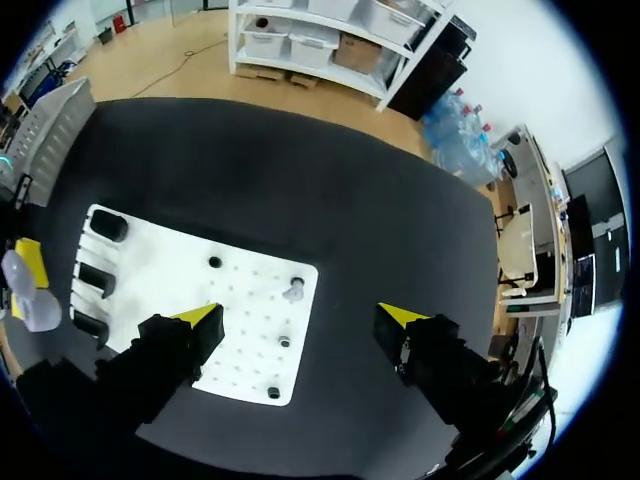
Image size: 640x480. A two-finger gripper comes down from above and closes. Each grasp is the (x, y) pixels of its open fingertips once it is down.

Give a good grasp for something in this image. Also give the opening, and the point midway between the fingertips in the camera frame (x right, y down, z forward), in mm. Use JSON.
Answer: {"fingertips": [[277, 279], [305, 304]], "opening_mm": 36, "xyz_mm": [-14, 54, 189]}

